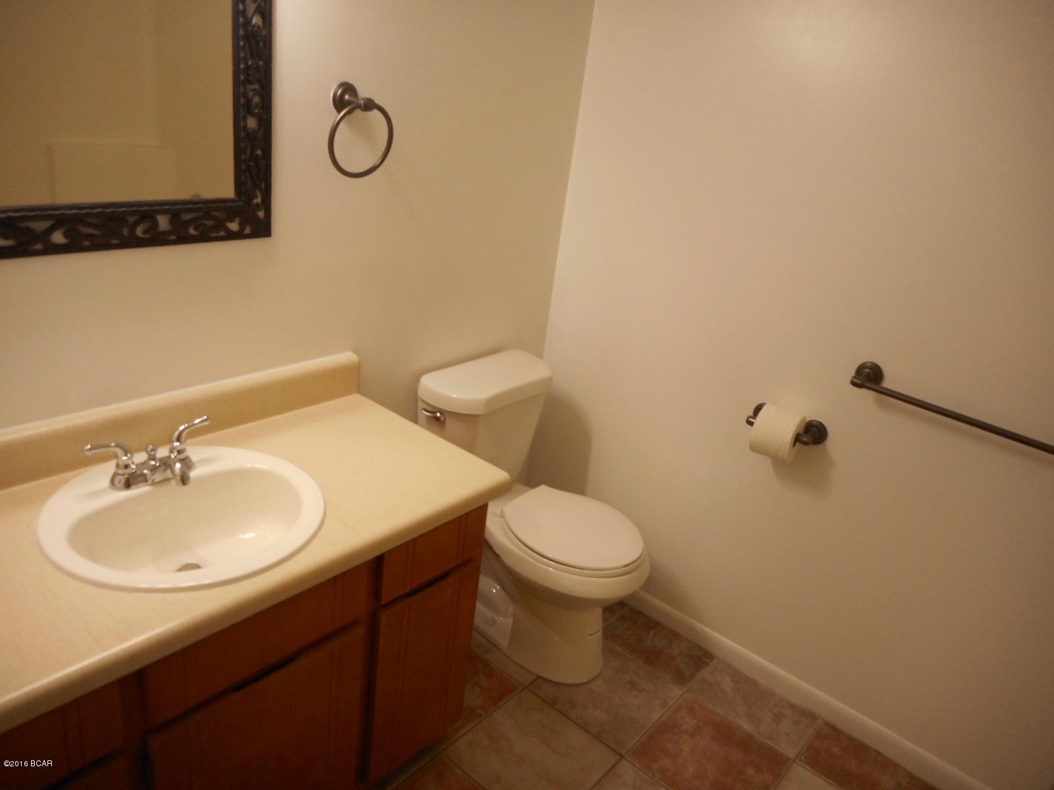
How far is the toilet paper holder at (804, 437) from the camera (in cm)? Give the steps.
Edge pixels: (748, 414), (826, 440)
True size ≈ 22.2 cm
Size in pixels = √((826 − 748)² + (440 − 414)²) = 82 px
Focal length ≈ 760 px
Depth = focal length × true size / size in pixels = 760 × 22.2 / 82 = 205.8 cm
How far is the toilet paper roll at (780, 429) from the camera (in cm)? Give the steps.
Edge pixels: (783, 407), (765, 457)
True size ≈ 14.1 cm
Size in pixels = √((783 − 765)² + (457 − 407)²) = 53 px
Depth = focal length × true size / size in pixels = 760 × 14.1 / 53 = 202.2 cm
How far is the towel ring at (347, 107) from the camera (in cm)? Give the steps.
Edge pixels: (352, 83), (352, 178)
True size ≈ 21.0 cm
Size in pixels = 178 − 83 = 95 px
Depth = focal length × true size / size in pixels = 760 × 21.0 / 95 = 168.0 cm
